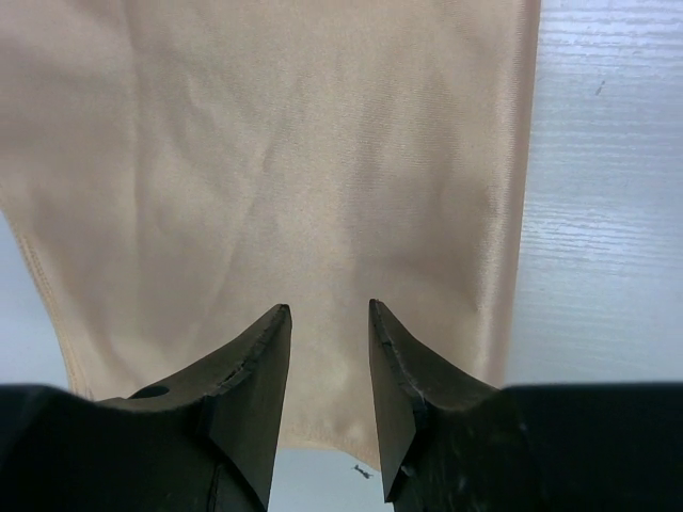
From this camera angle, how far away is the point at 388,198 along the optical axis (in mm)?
178

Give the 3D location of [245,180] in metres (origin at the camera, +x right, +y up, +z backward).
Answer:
(-0.044, 0.035, -0.188)

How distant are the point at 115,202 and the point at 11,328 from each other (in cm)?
12.7

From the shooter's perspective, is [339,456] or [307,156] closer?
[307,156]

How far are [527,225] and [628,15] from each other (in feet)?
0.256

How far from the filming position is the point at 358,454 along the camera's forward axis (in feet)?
0.766

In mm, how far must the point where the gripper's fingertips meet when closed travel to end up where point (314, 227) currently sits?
53

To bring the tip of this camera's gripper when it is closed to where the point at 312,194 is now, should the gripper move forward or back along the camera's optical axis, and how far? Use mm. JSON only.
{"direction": "forward", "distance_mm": 35}

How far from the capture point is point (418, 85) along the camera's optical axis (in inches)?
6.31

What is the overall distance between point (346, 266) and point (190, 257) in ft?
0.259

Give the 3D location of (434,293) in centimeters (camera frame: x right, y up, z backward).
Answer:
(4.1, -1.6, -18.8)

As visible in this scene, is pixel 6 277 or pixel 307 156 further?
pixel 6 277

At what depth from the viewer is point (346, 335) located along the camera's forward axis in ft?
0.673

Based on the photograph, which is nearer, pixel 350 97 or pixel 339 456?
pixel 350 97

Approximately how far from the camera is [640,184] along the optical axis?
0.159 m

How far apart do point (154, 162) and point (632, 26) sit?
0.196m

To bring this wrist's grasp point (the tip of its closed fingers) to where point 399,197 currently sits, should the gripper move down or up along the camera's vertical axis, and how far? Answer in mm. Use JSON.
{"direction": "up", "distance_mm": 45}

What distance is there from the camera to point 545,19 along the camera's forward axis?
0.145 m

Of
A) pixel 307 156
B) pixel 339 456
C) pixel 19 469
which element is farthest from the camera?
pixel 339 456

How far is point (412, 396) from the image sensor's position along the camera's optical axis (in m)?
0.070

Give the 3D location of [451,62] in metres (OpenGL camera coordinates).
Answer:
(0.040, 0.073, -0.155)

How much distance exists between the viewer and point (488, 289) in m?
0.183

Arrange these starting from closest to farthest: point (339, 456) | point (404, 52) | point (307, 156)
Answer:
point (404, 52) < point (307, 156) < point (339, 456)

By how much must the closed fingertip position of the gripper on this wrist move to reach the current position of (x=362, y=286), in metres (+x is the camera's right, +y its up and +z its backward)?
(0.014, 0.007, -0.045)

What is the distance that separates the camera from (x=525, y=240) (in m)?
0.175

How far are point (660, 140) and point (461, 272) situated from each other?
87mm

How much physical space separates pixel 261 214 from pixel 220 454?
13.8cm
